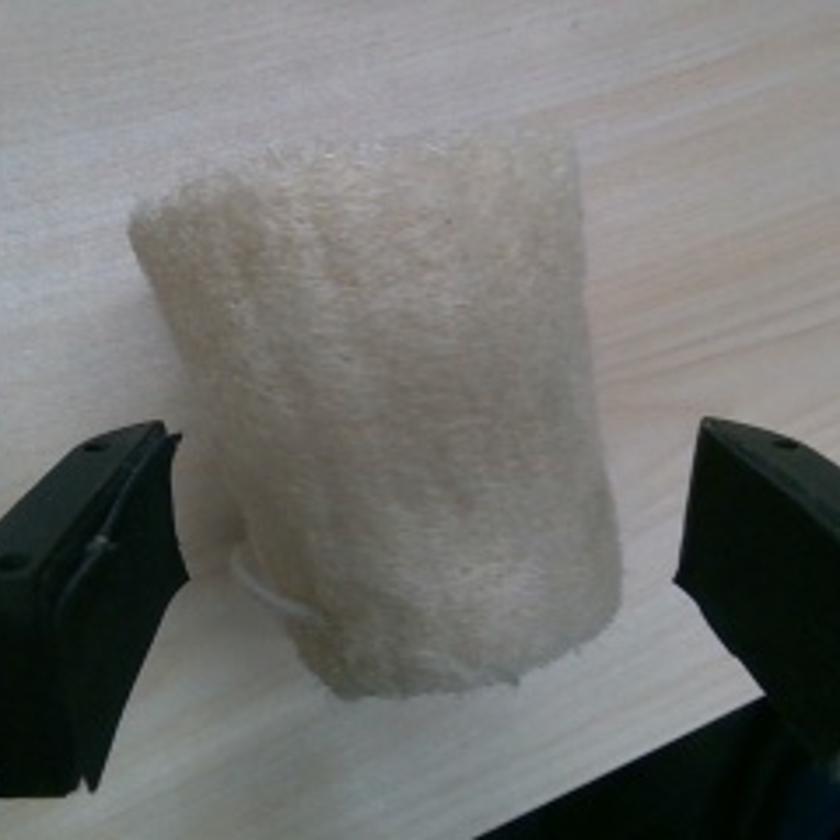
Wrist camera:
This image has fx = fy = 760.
Edge to edge, how wide is the cream plush roll located at (365, 271)? 52 mm
